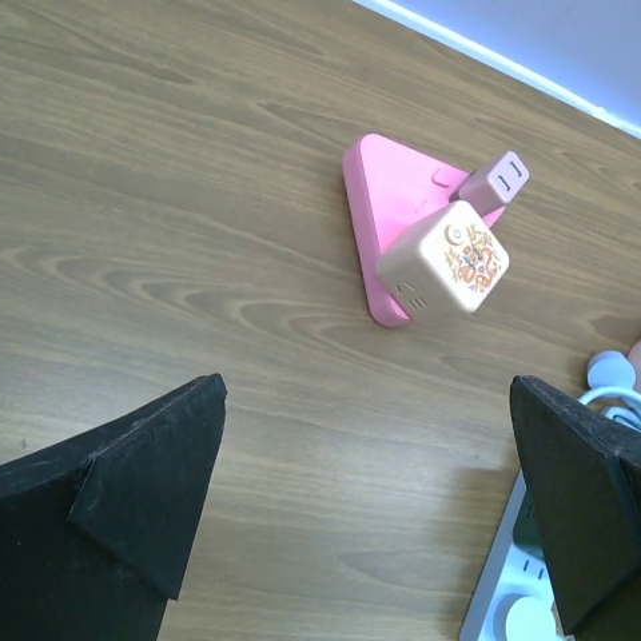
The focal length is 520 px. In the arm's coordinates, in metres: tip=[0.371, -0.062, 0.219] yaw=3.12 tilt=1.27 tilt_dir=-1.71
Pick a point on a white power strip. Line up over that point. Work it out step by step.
White power strip: at (513, 597)
Going straight down, the gripper lands at: (259, 459)
Error right in the image: about 0.164 m
Error up in the image: about -0.083 m
Image right, in the arm's axes = (cos(yaw), sin(yaw)) = (cos(3.12), sin(3.12)) = (-1.000, 0.022)
Image up, in the arm's axes = (-sin(yaw), cos(yaw)) = (-0.022, -1.000)
Move = error right * image right + error up * image up = 0.164 * (-1.000, 0.022) + (-0.083) * (-0.022, -1.000) = (-0.162, 0.087) m
New position = tip + move = (0.371, -0.062) + (-0.162, 0.087) = (0.209, 0.025) m
Length of the move = sqrt((-0.162)^2 + 0.087^2) = 0.184 m
Already lined up (within 0.02 m)? 0.184 >= 0.02, so no
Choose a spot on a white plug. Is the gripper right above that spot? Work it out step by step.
White plug: at (445, 263)
Going straight down, the gripper lands at: (259, 459)
Error right in the image: about 0.086 m
Error up in the image: about 0.107 m
Image right, in the arm's axes = (cos(yaw), sin(yaw)) = (cos(3.12), sin(3.12)) = (-1.000, 0.022)
Image up, in the arm's axes = (-sin(yaw), cos(yaw)) = (-0.022, -1.000)
Move = error right * image right + error up * image up = 0.086 * (-1.000, 0.022) + 0.107 * (-0.022, -1.000) = (-0.088, -0.105) m
New position = tip + move = (0.371, -0.062) + (-0.088, -0.105) = (0.283, -0.167) m
Length of the move = sqrt((-0.088)^2 + (-0.105)^2) = 0.137 m
Lined up (within 0.02 m)? 0.137 >= 0.02, so no
